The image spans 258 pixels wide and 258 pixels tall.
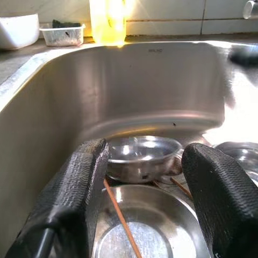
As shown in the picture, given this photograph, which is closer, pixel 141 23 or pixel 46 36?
pixel 46 36

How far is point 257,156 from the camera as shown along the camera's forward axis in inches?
16.44

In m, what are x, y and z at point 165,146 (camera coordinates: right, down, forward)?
(0.069, 0.034, 0.415)

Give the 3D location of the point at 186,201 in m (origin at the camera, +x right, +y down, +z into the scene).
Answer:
(0.096, 0.121, 0.361)

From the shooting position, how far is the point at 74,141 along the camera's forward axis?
0.432 meters

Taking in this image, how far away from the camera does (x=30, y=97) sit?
280 mm

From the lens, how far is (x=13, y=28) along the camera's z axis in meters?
0.386

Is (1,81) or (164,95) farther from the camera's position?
(164,95)

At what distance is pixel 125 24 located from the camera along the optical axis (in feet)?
1.475

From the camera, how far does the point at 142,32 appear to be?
508mm

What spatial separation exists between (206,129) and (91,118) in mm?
275

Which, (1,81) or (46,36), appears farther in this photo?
(46,36)

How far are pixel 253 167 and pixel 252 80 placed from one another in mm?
176

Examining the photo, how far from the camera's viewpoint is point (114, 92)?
1.594 feet

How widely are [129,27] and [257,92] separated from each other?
312 millimetres

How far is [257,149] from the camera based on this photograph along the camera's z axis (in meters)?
0.419

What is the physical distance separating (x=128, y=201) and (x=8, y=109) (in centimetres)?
21.7
